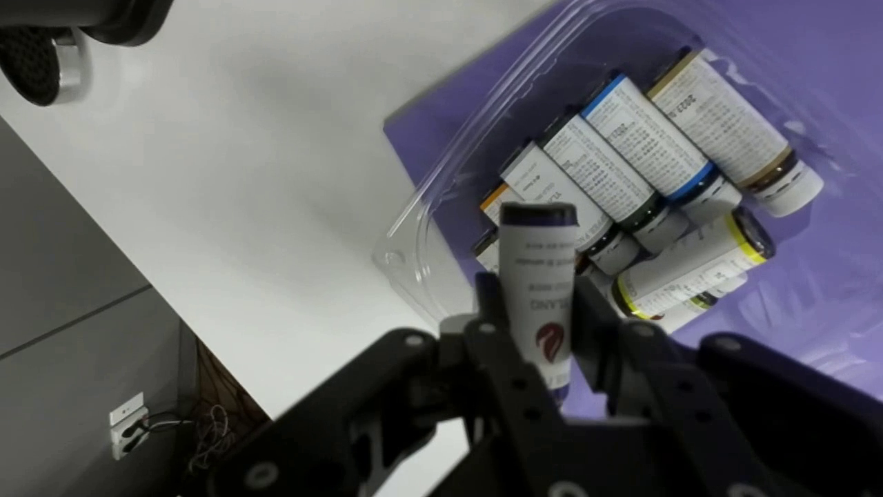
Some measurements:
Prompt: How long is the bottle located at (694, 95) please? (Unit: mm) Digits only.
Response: 75

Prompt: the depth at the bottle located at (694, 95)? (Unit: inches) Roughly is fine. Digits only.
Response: 8

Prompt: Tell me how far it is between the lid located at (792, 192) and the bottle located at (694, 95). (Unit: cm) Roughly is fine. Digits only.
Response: 5

